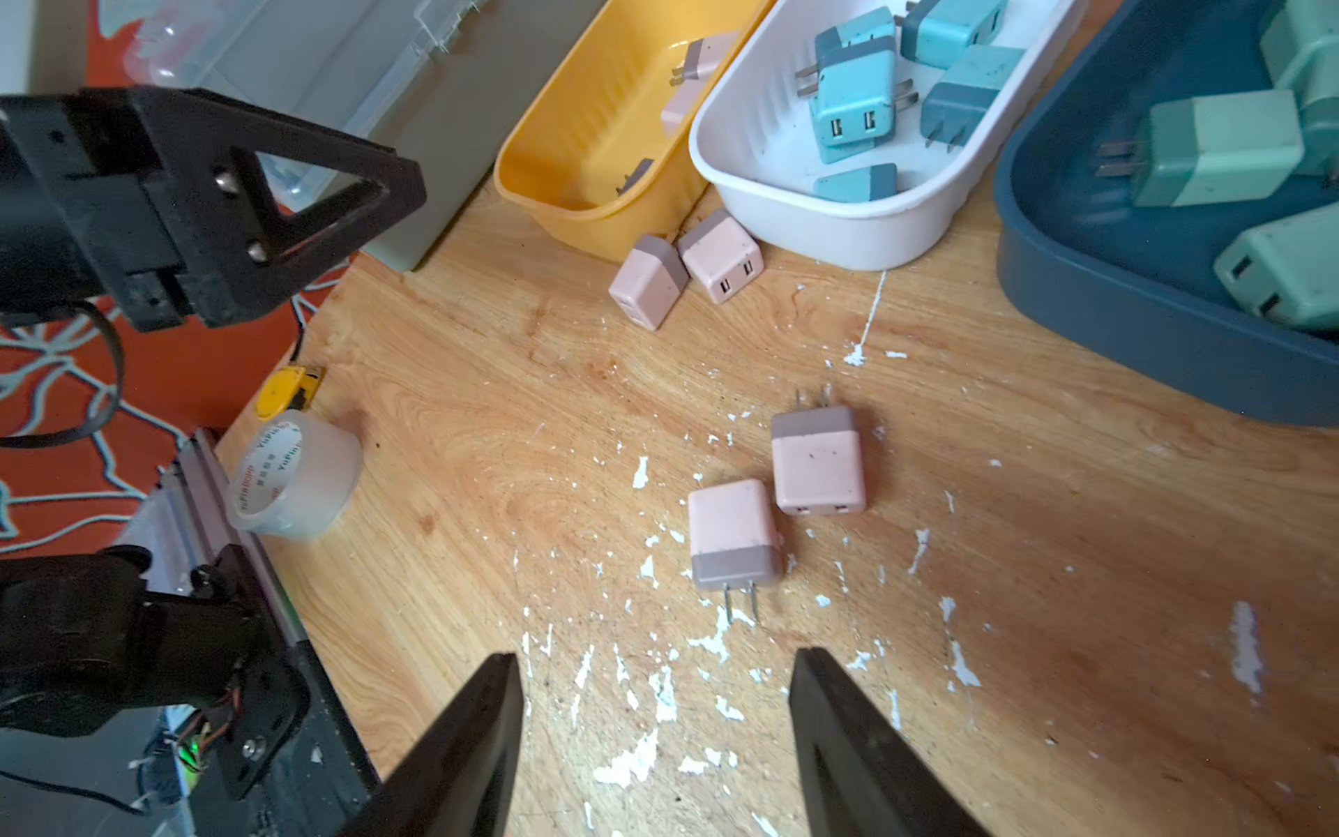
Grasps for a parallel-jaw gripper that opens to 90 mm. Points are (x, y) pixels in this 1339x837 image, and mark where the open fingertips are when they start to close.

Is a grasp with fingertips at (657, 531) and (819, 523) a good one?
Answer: No

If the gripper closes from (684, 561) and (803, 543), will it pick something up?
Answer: Yes

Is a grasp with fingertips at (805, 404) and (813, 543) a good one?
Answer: Yes

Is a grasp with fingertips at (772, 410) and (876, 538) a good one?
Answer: Yes

